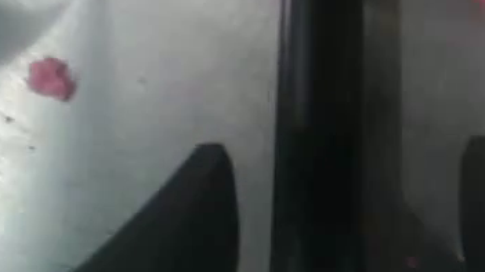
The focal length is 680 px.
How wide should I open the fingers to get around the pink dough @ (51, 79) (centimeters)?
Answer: 1.1
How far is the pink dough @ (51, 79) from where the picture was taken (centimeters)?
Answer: 16.3
